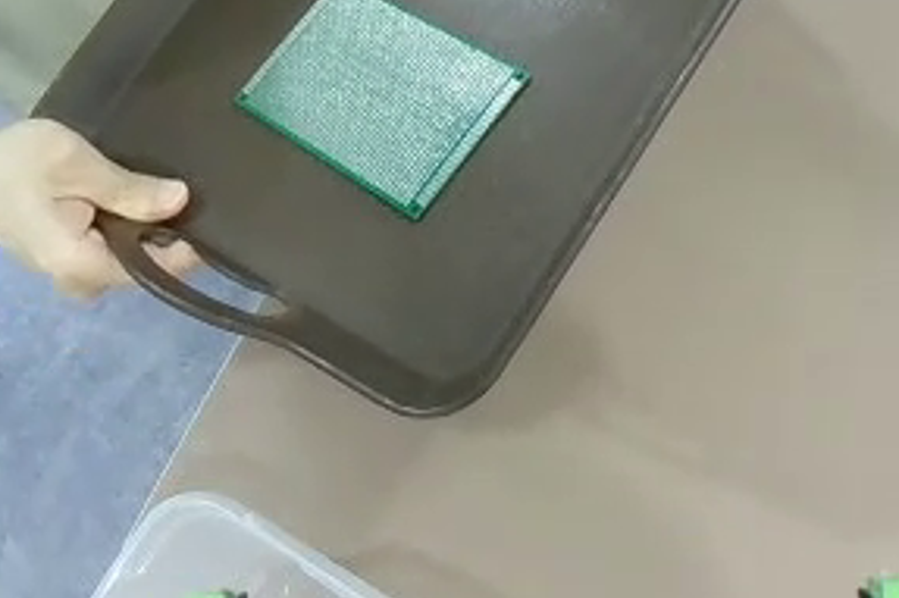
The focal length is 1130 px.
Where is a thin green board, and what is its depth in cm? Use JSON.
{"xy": [371, 89], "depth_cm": 51.8}
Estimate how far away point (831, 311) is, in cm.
60.8
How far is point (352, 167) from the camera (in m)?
0.504
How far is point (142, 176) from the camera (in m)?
0.511
